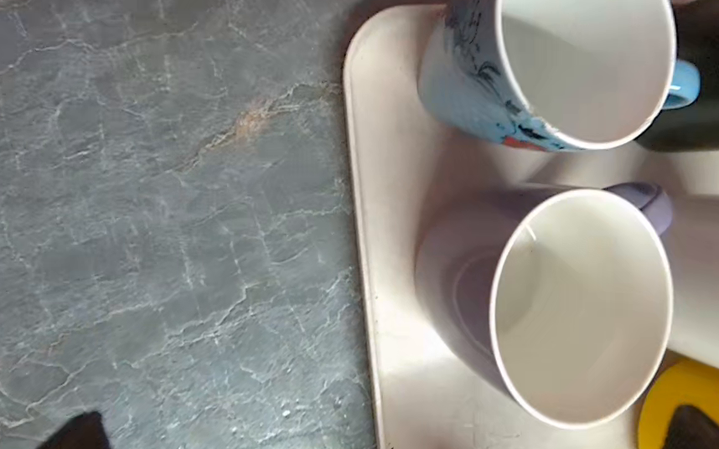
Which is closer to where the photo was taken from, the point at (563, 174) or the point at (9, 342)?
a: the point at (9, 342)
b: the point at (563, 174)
a
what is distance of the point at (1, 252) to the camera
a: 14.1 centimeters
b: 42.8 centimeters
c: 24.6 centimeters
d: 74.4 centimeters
c
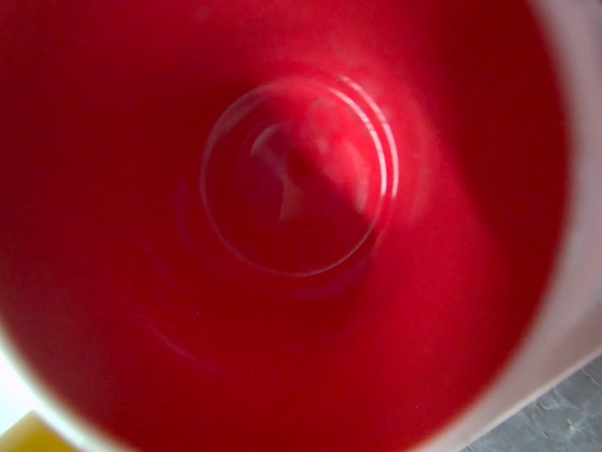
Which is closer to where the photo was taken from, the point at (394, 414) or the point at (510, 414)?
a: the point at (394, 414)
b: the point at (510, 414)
a
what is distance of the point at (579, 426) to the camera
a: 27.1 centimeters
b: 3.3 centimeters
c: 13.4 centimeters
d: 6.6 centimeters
c
